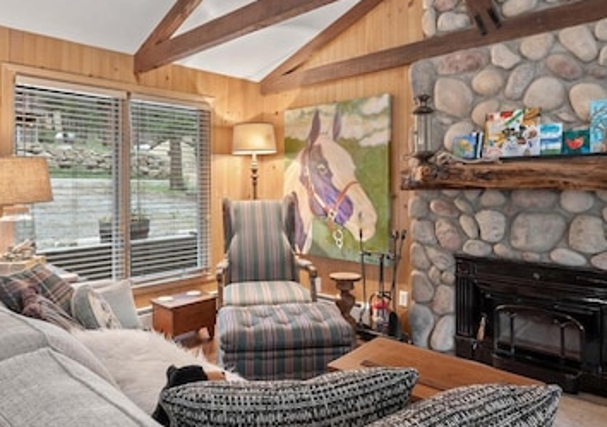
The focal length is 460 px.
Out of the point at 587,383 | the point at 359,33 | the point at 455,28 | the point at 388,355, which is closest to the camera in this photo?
the point at 388,355

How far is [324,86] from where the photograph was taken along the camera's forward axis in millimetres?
4131

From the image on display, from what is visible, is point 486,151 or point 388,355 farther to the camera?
point 486,151

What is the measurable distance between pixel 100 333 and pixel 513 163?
2446 millimetres

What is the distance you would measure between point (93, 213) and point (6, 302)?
6.44ft

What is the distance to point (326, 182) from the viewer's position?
4.05m

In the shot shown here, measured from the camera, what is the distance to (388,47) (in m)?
3.70

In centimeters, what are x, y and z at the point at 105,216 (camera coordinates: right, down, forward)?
(-159, 3, 353)

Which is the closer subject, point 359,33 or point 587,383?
point 587,383

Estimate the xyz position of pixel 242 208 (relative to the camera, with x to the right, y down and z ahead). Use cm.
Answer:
(-49, -4, 355)

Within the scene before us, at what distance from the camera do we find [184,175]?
4101 millimetres

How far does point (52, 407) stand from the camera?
0.69 m

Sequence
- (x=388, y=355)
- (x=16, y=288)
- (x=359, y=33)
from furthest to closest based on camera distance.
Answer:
(x=359, y=33) > (x=388, y=355) > (x=16, y=288)

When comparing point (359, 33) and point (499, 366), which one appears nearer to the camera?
point (499, 366)

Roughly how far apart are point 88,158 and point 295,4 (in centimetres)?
196

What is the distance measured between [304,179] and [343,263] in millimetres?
845

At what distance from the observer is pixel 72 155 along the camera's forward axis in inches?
130

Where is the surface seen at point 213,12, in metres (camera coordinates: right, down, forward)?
(-0.67, -1.47, 3.29)

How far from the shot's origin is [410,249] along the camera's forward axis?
363cm

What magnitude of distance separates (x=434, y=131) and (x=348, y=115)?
0.83m

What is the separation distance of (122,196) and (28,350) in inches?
110

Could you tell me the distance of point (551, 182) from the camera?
2687 millimetres

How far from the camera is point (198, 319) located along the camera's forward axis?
10.7 ft
